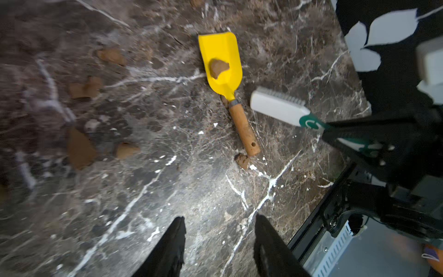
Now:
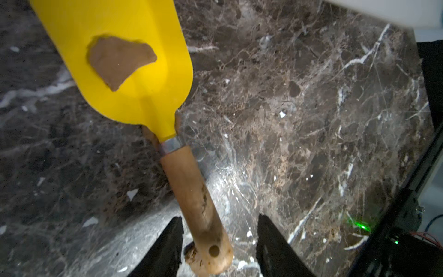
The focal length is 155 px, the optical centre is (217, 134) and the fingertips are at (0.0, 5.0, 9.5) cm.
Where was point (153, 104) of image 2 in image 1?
[227, 86]
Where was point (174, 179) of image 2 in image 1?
[237, 115]
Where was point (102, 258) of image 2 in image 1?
[204, 150]
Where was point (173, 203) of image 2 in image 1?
[230, 132]
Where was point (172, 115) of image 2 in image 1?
[233, 92]
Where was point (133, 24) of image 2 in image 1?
[223, 54]
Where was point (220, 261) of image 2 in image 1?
[256, 148]
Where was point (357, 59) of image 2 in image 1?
[318, 77]
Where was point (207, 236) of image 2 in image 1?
[250, 138]
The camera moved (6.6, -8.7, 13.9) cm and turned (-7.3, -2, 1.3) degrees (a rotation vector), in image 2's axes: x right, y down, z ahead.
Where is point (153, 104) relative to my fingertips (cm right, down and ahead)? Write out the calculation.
Match in image 1: (227, 86)
Lens distortion: small
Without the rotation = (227, 86) rotated by (7.3, 2, -1.3) degrees = (232, 63)
Shift in x = 232 − 153 = 79 px
Pixels from centre = 232 − 217 = 15 px
Depth = (focal length × move right − pixels from centre × move ahead) ÷ shift = (155 × 6.6 − 15 × 13.9) ÷ 79 = (1023 − 208.5) ÷ 79 = 814.5 ÷ 79 = 10.3 cm
Right of the camera ≈ -4.2 cm
Down from the camera ≈ -1.8 cm
From the fingertips = (right, down, depth) − fingertips = (-4.2, -1.8, 10.3) − (0.0, 5.0, 9.5) = (-4.2, -6.8, 0.8) cm
Between the fingers? no
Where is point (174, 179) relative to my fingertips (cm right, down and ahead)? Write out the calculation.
Match in image 1: (237, 115)
Lens distortion: small
Without the rotation = (237, 115) rotated by (7.3, 2, -1.3) degrees = (242, 94)
Shift in y = 94 − 179 = -85 px
Pixels from centre = 94 − 134 = -40 px
Depth = (focal length × move down − pixels from centre × move ahead) ÷ shift = (155 × (-8.7) − (-40) × 13.9) ÷ (-85) = (-1348.5 − (-556)) ÷ (-85) = -792.5 ÷ (-85) = 9.3 cm
Right of the camera ≈ -2.6 cm
Down from the camera ≈ 2.5 cm
From the fingertips = (right, down, depth) − fingertips = (-2.6, 2.5, 9.3) − (0.0, 5.0, 9.5) = (-2.6, -2.5, -0.2) cm
Between the fingers? no
